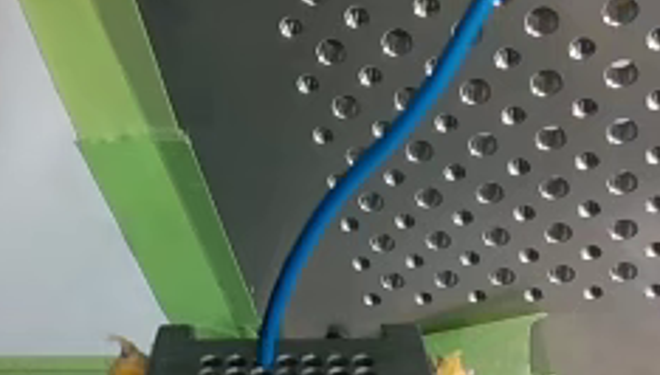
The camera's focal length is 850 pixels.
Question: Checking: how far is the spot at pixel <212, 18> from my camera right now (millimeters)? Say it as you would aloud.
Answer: two hundred sixty-two millimetres

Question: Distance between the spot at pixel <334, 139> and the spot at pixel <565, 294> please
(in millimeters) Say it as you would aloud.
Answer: one hundred five millimetres

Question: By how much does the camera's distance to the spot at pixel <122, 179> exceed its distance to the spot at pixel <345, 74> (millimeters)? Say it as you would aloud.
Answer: forty-six millimetres

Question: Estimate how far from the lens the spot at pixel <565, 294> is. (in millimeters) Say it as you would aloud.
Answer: three hundred fifteen millimetres

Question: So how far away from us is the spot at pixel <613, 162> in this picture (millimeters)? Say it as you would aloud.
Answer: two hundred seventy-four millimetres

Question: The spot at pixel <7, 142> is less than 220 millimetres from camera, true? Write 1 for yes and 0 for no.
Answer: 0

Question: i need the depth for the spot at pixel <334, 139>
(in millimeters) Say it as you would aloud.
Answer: two hundred eighty-five millimetres

